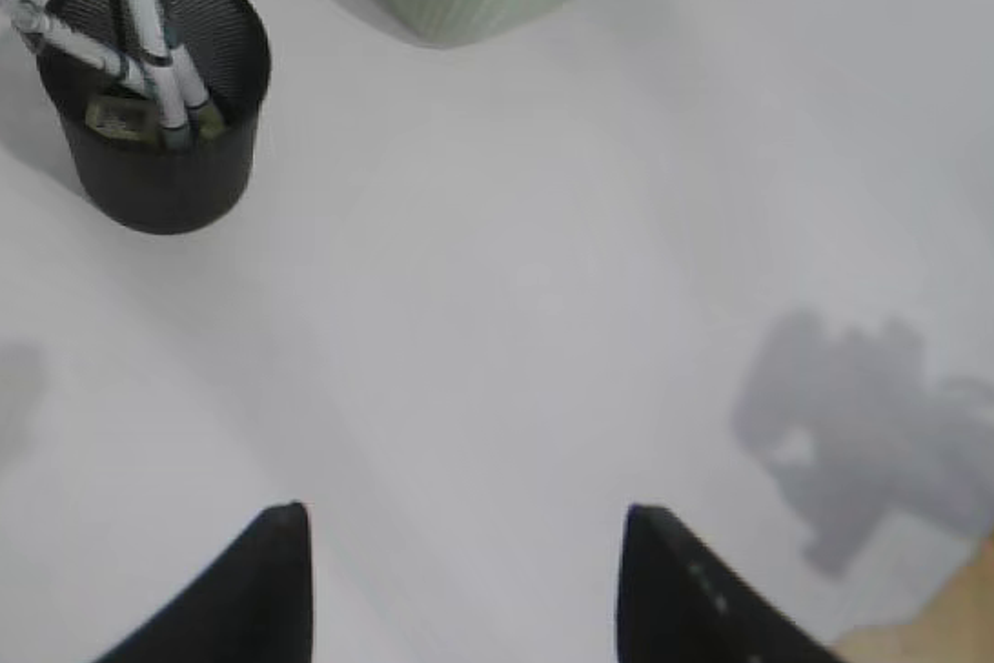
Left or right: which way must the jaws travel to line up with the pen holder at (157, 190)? Left
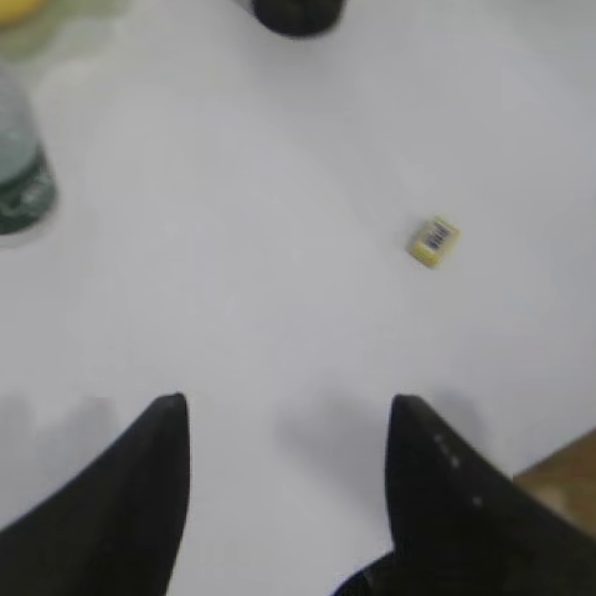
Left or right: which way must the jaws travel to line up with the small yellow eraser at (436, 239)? Right
